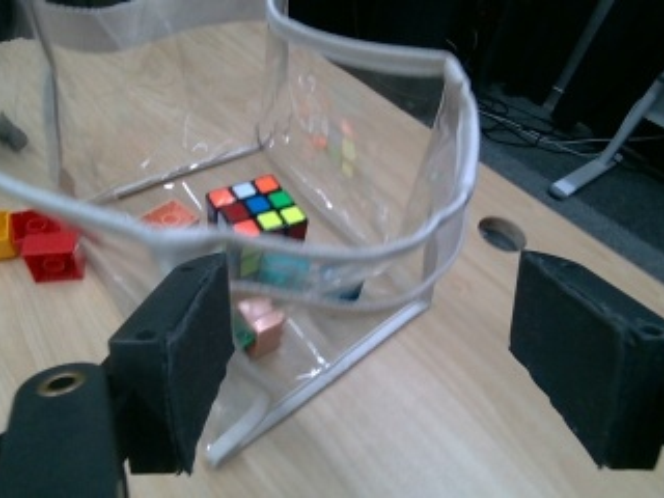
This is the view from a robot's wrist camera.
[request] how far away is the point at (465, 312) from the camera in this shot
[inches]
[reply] 14.6 inches.
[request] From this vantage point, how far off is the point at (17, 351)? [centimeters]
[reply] The depth is 28.6 centimeters.
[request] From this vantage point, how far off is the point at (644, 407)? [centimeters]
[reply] Approximately 6.8 centimeters.
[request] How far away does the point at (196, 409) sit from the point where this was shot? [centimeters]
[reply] Estimated at 7.4 centimeters.
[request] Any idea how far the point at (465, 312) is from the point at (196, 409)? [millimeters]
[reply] 327 millimeters or so.
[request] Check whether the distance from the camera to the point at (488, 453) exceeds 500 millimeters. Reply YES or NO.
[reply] NO
